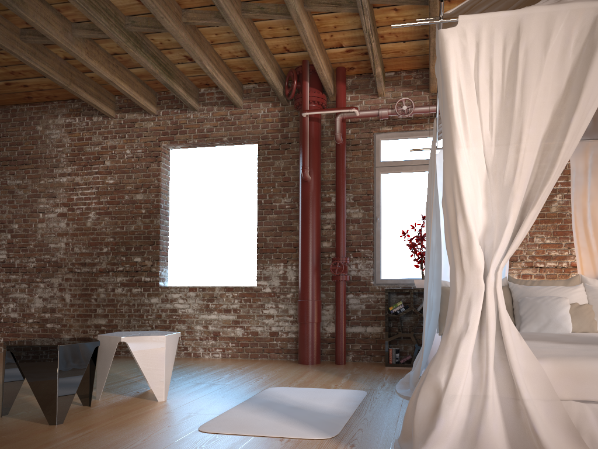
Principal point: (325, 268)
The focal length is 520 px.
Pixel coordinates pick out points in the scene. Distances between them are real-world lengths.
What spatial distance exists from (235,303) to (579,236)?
384cm

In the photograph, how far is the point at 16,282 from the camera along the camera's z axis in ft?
22.7

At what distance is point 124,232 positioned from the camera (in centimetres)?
663

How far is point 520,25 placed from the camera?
91.9 inches

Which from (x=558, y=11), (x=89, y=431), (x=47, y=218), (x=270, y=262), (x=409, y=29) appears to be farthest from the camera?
(x=47, y=218)

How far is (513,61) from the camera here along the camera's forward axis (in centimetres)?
235

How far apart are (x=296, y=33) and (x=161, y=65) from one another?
1.54 metres

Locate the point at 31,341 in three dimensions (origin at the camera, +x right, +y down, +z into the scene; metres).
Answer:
(-1.94, 0.48, 3.42)

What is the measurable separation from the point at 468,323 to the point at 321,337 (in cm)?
384

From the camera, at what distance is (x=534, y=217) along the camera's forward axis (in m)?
2.34

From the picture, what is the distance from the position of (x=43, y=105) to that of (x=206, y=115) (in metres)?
2.39

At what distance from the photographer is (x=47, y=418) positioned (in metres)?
3.14

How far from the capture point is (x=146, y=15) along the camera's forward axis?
4.93 metres

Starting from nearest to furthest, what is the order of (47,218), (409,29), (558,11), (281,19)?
(558,11)
(281,19)
(409,29)
(47,218)

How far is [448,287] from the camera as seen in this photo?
172 inches

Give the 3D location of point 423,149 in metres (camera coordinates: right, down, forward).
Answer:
(0.88, -1.06, 4.60)

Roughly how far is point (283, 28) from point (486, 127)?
3.44 metres

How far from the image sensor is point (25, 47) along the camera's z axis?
5.24 m

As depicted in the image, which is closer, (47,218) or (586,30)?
(586,30)

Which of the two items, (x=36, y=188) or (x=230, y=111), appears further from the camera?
(x=36, y=188)

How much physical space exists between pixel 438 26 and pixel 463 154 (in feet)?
2.33

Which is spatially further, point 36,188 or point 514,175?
point 36,188

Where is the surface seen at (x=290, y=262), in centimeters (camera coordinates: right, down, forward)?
(-41, -8, 617)
